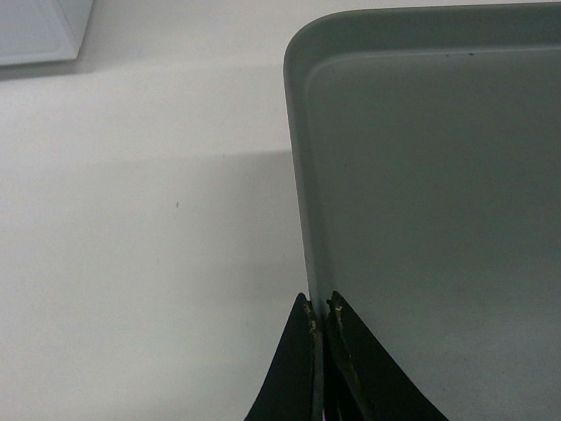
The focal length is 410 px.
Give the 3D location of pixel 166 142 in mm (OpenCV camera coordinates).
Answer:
(-75, -45, 267)

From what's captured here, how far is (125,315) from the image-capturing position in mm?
196

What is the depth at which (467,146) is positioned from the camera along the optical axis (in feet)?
0.473

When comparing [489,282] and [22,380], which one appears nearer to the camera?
[489,282]

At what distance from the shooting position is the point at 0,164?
0.255 metres

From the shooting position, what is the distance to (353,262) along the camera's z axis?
11.8 cm

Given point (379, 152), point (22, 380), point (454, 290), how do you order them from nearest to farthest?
point (454, 290) → point (379, 152) → point (22, 380)

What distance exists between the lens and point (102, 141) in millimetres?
267

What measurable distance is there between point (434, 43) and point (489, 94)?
0.104 feet

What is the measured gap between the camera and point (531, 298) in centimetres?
11.1

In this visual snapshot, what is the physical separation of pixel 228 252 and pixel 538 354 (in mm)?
149

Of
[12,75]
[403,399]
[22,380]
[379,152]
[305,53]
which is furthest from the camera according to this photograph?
[12,75]

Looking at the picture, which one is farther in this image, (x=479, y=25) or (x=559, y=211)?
(x=479, y=25)

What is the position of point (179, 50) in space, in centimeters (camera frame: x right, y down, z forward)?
(-8.3, -13.1, 33.3)

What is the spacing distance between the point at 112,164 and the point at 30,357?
4.71 inches

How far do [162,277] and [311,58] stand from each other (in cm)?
12.9

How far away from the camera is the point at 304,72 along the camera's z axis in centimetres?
16.3

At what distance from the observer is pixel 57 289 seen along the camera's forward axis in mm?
204

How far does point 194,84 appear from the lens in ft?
1.001

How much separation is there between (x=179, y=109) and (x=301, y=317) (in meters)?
0.236

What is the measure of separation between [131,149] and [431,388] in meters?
0.227

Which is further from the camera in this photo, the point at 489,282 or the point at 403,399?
the point at 489,282

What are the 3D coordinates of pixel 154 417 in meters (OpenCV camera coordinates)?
(-0.055, 0.091, 0.176)
